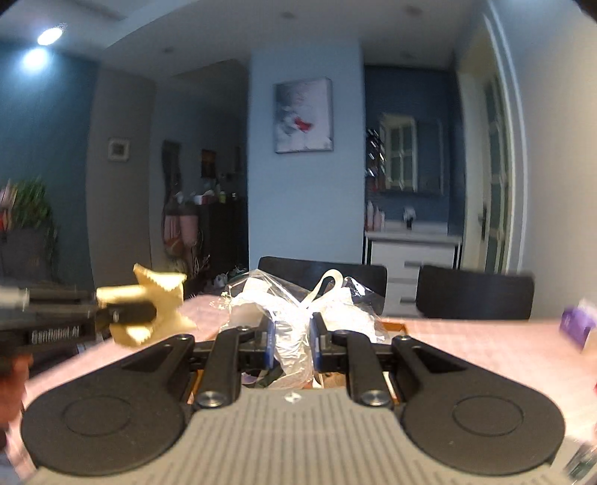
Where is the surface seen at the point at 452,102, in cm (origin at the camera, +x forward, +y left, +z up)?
(184.7, -133.6, 128.1)

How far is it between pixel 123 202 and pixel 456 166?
296.5 centimetres

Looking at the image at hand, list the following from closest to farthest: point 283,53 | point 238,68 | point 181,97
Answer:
point 283,53 < point 238,68 < point 181,97

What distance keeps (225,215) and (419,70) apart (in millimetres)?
2790

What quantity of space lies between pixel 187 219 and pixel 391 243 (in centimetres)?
218.6

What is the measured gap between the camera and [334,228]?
2.038m

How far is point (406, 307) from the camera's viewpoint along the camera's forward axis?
205.3cm

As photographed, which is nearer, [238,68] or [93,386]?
[93,386]

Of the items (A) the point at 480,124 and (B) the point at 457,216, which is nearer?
(A) the point at 480,124

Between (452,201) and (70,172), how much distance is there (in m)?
3.199

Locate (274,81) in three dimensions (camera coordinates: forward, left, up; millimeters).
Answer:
(1941, 164, 1374)

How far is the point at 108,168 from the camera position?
2.003m

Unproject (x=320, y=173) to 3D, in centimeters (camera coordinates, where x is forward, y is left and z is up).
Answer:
(199.1, -18.6, 58.3)

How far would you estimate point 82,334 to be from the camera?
0.132 metres

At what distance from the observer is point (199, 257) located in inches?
120.58

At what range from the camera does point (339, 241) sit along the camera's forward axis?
2045 millimetres

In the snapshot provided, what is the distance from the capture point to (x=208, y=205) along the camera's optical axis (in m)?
3.095

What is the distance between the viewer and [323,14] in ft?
4.513

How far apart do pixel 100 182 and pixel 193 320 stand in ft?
6.727

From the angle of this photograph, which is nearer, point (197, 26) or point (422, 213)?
point (197, 26)

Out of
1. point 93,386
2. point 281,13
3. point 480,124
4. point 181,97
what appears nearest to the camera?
point 93,386

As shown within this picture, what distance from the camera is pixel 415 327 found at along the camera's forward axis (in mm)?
655

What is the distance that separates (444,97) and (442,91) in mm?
56
